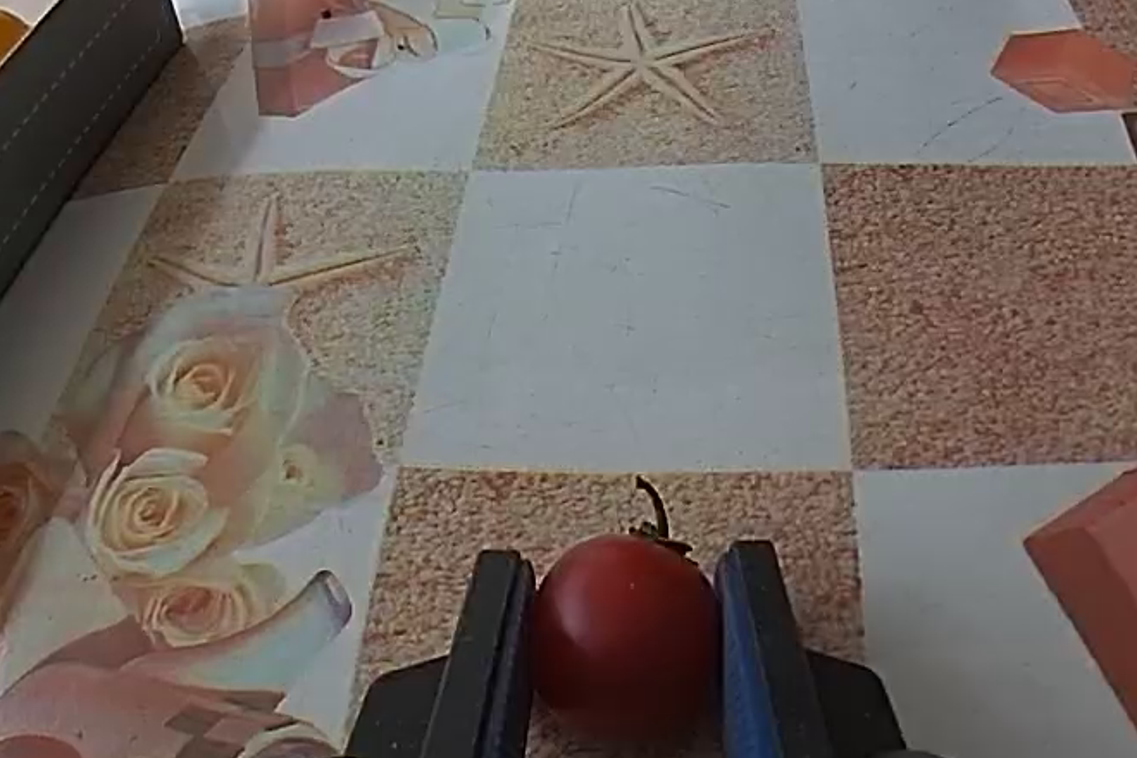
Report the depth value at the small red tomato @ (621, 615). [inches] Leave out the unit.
4
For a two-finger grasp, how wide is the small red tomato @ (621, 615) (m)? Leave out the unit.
0.02
